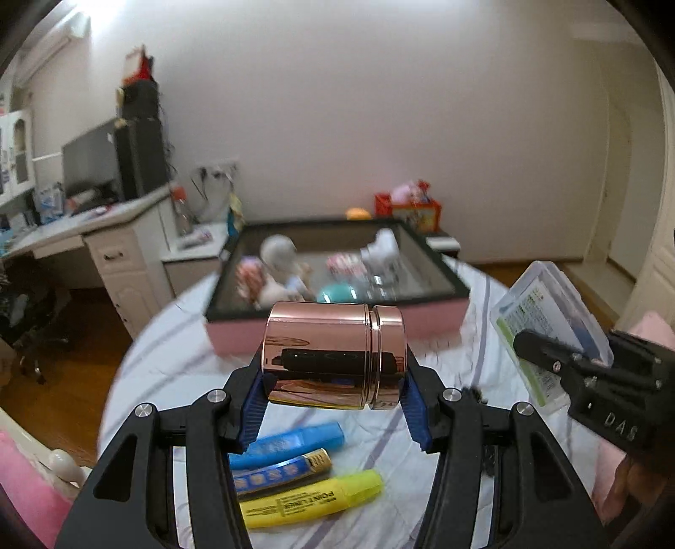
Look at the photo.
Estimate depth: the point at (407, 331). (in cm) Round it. 26
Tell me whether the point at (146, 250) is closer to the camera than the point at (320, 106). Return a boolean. true
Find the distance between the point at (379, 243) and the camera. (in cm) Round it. 36
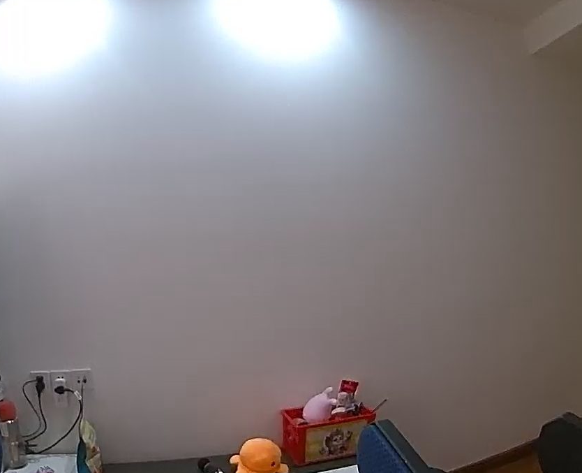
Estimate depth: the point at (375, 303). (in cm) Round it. 178
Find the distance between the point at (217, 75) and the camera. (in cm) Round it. 171
